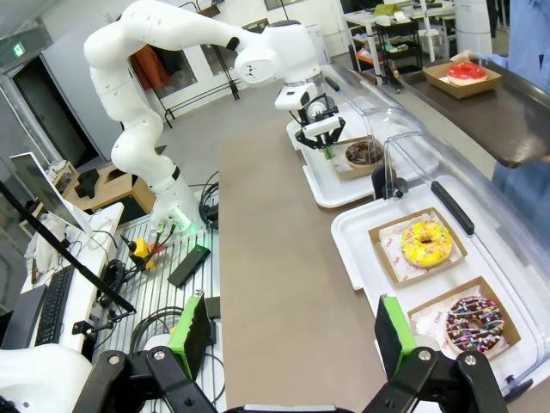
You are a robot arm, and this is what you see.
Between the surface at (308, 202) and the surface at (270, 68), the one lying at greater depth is the surface at (308, 202).
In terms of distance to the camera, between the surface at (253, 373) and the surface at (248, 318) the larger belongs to the surface at (248, 318).
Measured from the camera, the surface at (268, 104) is 352 cm away.
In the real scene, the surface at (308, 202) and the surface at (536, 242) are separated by 50 cm, point to point.
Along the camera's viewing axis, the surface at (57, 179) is 257 cm out.
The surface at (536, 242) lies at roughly 40 cm from the camera.
